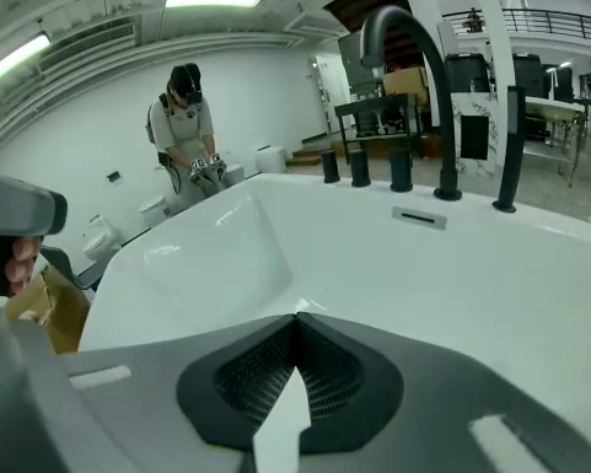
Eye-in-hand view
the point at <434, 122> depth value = 195 cm
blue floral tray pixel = Not in view
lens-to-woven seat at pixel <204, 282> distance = No woven seat in view
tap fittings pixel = <439, 80>
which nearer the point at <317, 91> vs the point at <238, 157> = The point at <238, 157>
